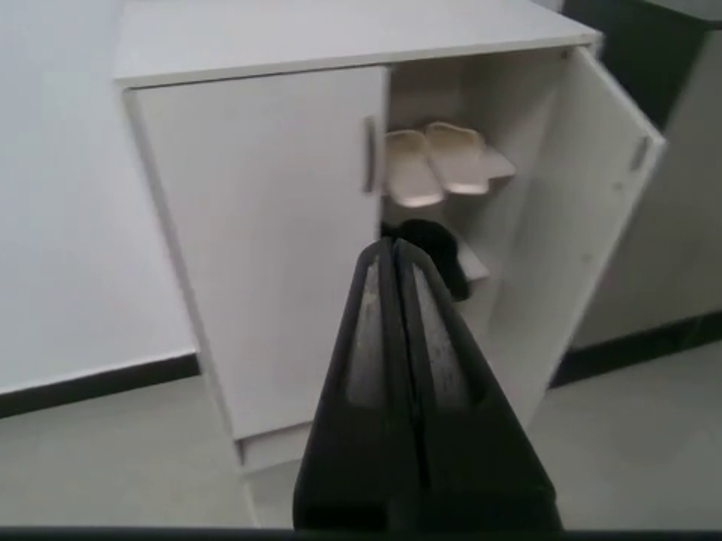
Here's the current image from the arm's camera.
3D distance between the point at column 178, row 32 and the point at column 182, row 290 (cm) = 28.7
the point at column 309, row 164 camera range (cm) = 54.7
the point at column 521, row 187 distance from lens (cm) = 76.2
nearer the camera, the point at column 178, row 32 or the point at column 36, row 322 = point at column 178, row 32
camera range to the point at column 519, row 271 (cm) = 80.8
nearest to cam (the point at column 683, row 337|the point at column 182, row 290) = point at column 182, row 290
